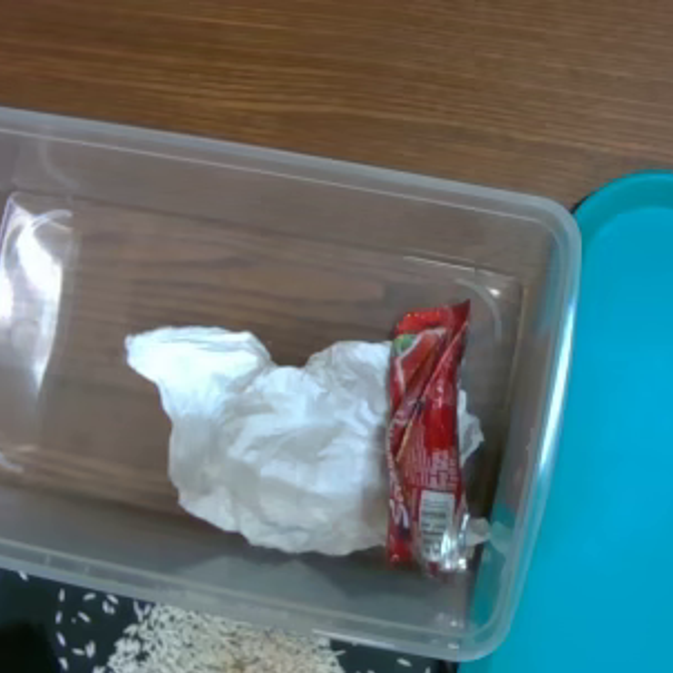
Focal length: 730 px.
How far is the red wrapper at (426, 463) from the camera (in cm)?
35.8
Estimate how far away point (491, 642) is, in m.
0.280
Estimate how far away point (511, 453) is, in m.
0.338
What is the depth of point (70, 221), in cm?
39.9
